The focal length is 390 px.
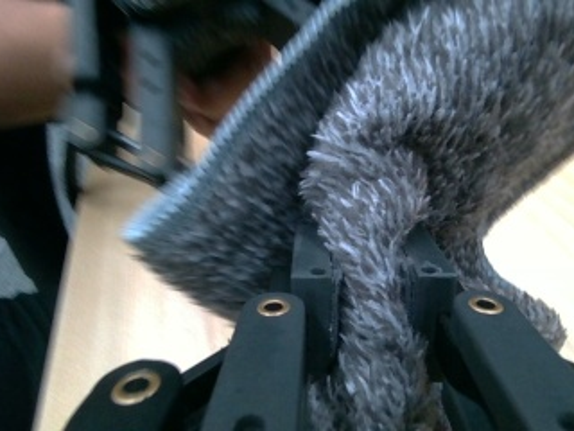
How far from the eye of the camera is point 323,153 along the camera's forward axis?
0.084 meters

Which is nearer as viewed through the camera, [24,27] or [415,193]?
[415,193]

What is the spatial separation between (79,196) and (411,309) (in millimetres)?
306

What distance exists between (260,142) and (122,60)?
9.4cm

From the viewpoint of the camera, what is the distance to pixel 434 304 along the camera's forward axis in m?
0.074

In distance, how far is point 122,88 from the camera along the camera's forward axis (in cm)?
14.5

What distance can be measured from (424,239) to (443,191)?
0.042ft

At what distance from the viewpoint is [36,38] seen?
25.7 cm

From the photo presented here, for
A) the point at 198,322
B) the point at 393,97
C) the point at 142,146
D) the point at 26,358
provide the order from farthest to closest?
the point at 26,358 > the point at 198,322 > the point at 142,146 > the point at 393,97

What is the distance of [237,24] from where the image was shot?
0.143 m

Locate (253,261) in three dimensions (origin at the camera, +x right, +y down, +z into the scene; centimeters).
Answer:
(-0.8, 1.1, 9.5)

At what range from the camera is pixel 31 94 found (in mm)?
275

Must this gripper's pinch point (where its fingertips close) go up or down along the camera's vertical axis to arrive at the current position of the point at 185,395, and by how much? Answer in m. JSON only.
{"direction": "down", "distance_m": 0.020}

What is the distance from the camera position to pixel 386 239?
0.257 ft

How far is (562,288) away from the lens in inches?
8.46

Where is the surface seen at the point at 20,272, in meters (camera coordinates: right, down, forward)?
(-0.731, 0.157, 1.138)

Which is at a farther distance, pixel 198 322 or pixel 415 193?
pixel 198 322

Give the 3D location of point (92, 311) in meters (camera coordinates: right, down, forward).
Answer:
(-0.114, 0.057, 0.240)

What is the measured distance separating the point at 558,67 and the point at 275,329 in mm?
75

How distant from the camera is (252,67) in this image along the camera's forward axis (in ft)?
0.545

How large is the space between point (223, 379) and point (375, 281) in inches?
1.37

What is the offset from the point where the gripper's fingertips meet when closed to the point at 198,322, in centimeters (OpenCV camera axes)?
(-6.9, 5.2, 11.6)

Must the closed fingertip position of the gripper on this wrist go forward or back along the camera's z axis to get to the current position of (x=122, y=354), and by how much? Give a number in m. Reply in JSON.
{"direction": "forward", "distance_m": 0.107}

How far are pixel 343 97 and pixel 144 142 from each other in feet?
0.216

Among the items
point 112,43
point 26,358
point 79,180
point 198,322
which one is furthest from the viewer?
point 79,180

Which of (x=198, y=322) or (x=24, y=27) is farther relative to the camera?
(x=24, y=27)

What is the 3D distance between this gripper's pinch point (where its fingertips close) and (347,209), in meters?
0.032
